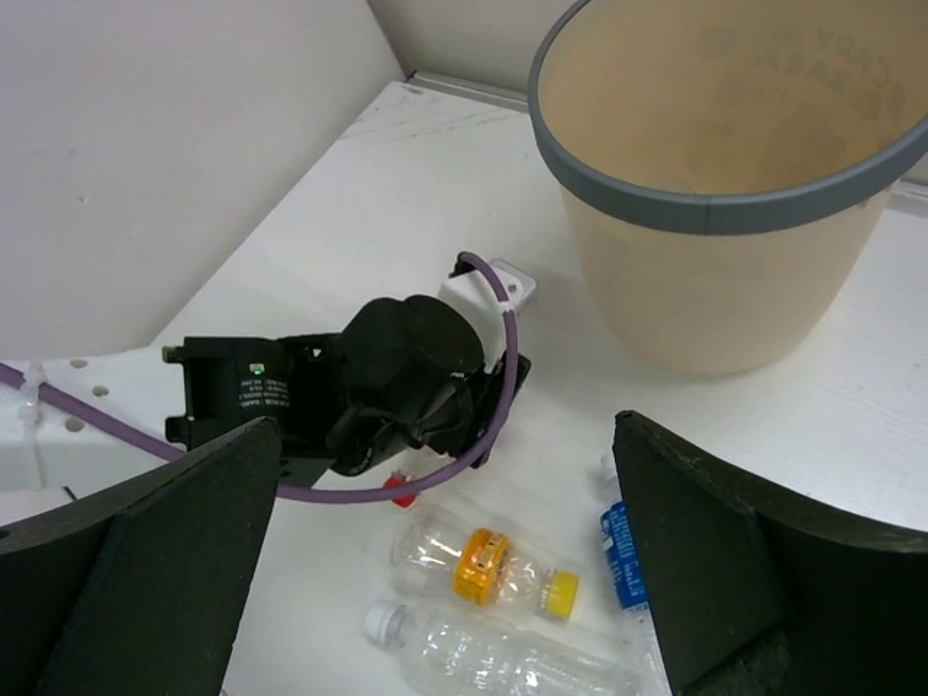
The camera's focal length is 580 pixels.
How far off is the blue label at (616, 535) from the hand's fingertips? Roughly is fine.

31 cm

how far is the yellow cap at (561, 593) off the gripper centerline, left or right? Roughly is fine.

8 cm to the right

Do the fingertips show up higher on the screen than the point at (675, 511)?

yes

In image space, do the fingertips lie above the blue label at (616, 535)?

yes

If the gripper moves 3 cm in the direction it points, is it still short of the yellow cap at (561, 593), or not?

yes

